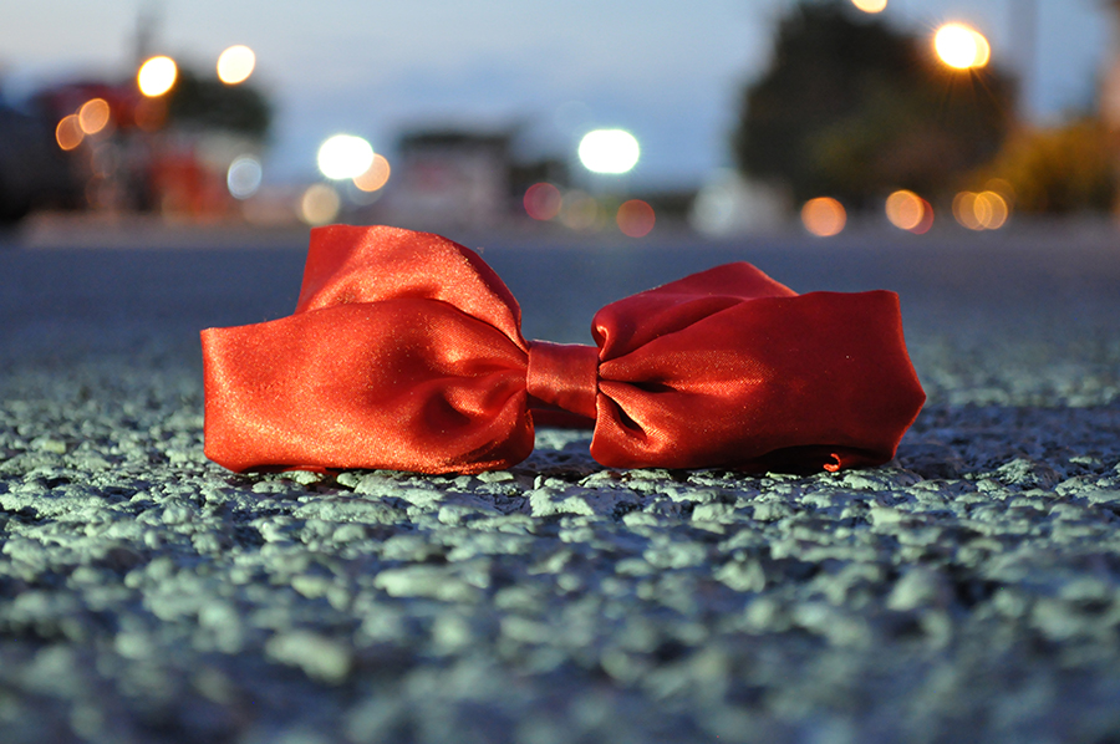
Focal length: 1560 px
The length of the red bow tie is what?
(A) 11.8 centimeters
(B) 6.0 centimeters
A
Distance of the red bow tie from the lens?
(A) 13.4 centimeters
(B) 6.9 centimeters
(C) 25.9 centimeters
C
